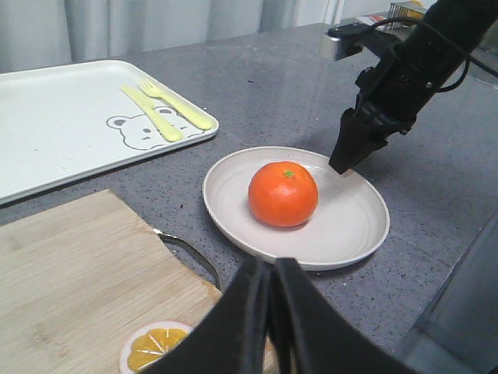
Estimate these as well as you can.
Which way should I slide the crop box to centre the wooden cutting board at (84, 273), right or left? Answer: left
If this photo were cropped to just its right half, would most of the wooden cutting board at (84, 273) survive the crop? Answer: no
